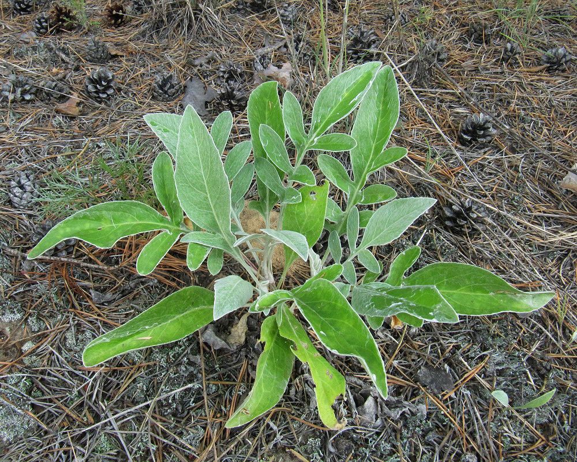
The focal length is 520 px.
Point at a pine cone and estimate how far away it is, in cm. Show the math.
Pixel: (464, 216)
Edges: (442, 215), (486, 217)
Span in the image = sqrt((486 - 442)^2 + (217 - 215)^2) = 44 px
Physical span ≈ 4.7 cm
Depth = focal length * physical span / span in the image = 520 * 4.7 / 44 = 55.5 cm
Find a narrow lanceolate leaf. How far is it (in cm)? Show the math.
Pixel: (476, 289)
Edges: (409, 275), (543, 305)
Span in the image = sqrt((543 - 409)^2 + (305 - 275)^2) = 137 px
Physical span ≈ 11.2 cm
Depth = focal length * physical span / span in the image = 520 * 11.2 / 137 = 42.5 cm
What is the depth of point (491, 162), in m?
0.618
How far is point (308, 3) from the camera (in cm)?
78.1
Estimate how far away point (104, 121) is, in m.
0.639
